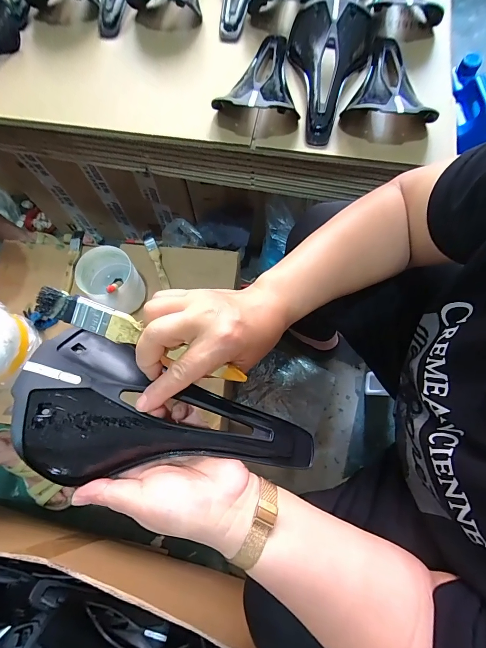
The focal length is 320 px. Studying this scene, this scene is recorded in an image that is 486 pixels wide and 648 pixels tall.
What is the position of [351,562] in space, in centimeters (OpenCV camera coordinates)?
(8.0, 17.6, 23.1)

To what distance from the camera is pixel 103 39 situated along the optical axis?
57.9 cm

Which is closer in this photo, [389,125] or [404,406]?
[404,406]

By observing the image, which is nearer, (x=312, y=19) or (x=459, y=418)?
(x=459, y=418)

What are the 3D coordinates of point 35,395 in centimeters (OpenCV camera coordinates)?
(-15.3, 5.3, 22.9)

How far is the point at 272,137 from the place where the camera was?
48.4 centimetres

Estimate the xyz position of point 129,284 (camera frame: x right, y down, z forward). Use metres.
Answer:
(-0.190, -0.065, 0.528)

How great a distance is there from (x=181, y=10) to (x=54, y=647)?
102.8 centimetres

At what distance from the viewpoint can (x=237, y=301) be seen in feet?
0.892

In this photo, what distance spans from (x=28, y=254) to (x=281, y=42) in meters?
0.604

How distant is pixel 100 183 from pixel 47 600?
811 millimetres

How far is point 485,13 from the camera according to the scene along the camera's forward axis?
1.215 m

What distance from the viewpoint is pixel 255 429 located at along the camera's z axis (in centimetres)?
27.3

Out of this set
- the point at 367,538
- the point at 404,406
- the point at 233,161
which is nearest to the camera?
the point at 367,538

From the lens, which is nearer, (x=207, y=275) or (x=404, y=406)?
(x=404, y=406)

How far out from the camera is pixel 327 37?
510 mm

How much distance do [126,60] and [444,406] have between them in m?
0.766

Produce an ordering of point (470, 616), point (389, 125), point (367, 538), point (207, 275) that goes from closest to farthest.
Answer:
point (470, 616), point (367, 538), point (389, 125), point (207, 275)

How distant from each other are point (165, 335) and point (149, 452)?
0.100 meters

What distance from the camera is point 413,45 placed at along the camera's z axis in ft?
1.813

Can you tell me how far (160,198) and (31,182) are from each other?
287 millimetres

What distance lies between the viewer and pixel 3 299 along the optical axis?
0.613 m

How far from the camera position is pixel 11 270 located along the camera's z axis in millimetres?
622
